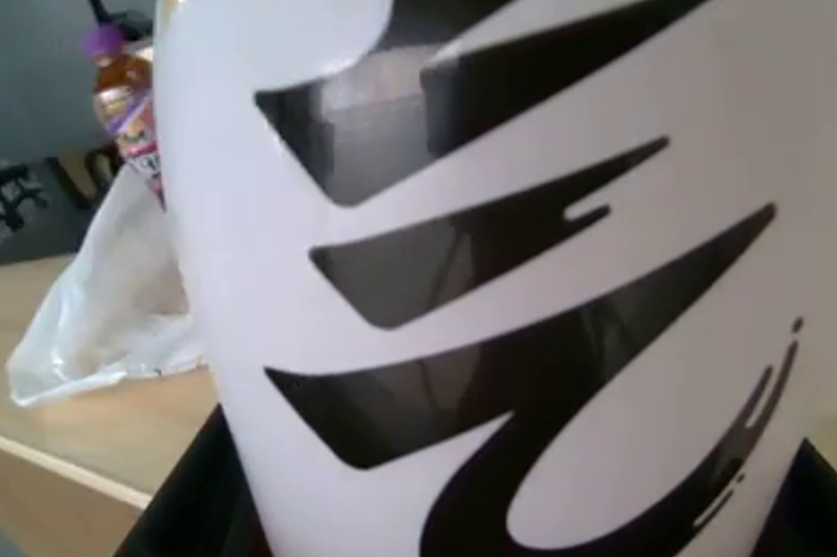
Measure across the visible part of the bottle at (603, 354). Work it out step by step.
Real span ≈ 5.9 cm
Edges: (209, 354), (835, 354)
Span in the image = 835 − 209 = 626 px
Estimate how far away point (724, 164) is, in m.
0.051
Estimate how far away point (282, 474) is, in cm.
7.1
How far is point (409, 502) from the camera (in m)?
0.065
